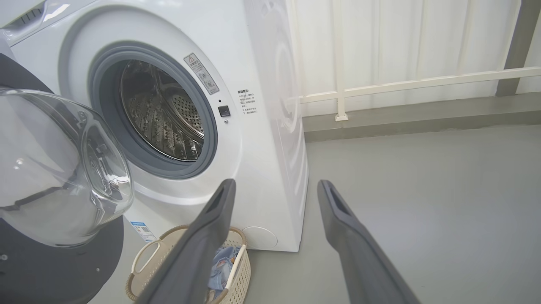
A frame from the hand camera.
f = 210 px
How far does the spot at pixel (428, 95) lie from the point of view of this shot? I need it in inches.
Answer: 46.2in
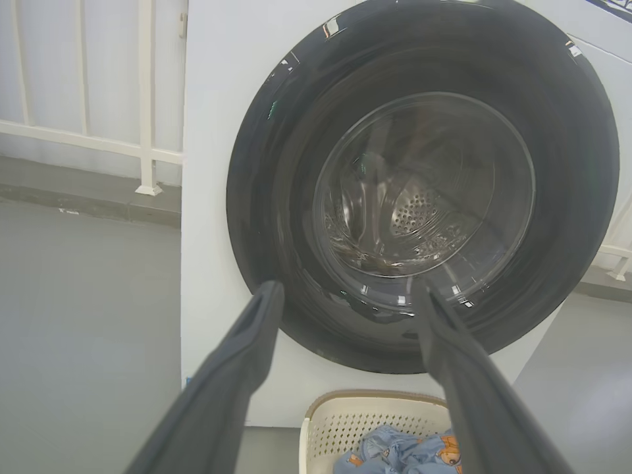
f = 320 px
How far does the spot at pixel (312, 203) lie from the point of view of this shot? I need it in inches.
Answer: 16.2in
